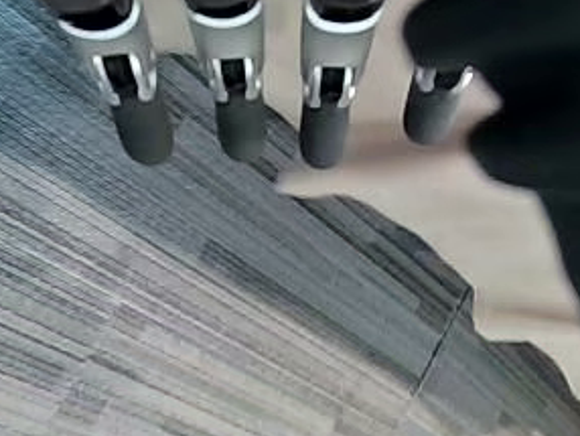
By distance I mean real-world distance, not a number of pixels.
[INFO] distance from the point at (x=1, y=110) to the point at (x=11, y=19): 80 millimeters
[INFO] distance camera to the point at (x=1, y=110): 541 millimeters
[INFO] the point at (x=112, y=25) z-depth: 119 millimeters
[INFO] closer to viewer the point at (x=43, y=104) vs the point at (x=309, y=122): the point at (x=309, y=122)
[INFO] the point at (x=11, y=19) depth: 538 millimeters
